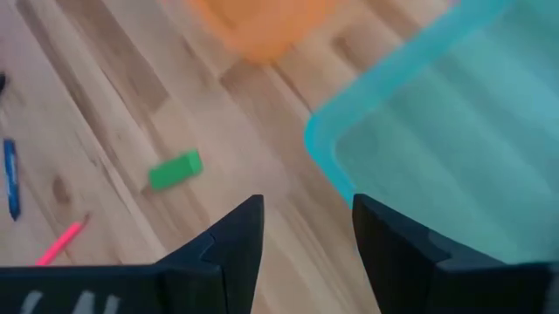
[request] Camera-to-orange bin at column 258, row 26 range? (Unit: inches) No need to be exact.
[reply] 10
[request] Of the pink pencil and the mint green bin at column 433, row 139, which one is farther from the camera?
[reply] pink pencil
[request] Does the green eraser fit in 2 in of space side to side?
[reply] Yes
